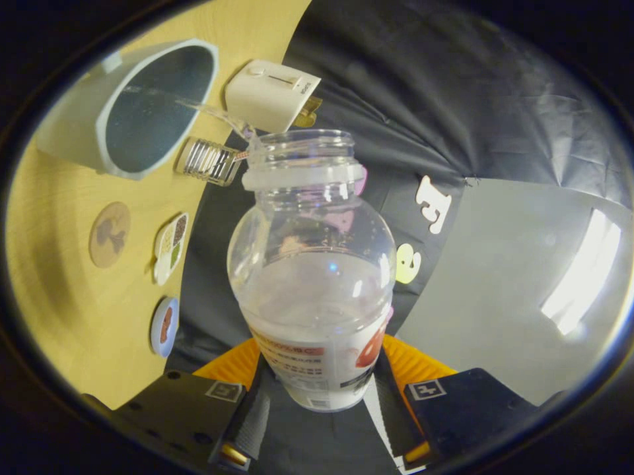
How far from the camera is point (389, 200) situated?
1010 mm

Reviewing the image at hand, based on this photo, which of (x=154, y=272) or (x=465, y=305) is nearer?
(x=154, y=272)

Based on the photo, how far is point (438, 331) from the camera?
138.2 cm

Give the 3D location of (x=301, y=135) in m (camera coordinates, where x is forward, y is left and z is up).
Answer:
(0.064, 0.006, 0.039)

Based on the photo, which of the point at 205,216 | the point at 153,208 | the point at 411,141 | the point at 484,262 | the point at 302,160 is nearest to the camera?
the point at 302,160

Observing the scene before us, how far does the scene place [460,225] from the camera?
1280mm

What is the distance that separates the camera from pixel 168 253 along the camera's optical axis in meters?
0.354

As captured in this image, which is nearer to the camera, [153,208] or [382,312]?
[382,312]

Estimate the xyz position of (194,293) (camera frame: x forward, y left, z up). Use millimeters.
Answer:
(725, 483, -246)

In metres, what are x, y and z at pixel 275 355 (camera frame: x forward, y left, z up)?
(0.078, 0.019, -0.057)

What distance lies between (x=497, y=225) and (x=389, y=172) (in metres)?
0.989

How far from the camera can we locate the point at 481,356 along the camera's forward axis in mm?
1033

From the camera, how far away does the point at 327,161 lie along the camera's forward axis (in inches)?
2.66

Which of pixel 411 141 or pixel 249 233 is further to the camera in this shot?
pixel 411 141

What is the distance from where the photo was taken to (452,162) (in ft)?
3.431

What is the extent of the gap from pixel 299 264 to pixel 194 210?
1.775 feet

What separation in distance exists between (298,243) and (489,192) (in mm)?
1761

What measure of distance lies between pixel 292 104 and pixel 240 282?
14.74 inches

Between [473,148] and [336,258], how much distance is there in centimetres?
124.1

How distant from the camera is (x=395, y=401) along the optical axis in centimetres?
5.7

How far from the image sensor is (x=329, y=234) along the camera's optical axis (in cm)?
6.9

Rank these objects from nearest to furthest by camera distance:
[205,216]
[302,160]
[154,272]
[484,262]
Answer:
1. [302,160]
2. [154,272]
3. [205,216]
4. [484,262]

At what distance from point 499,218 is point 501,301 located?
0.691m
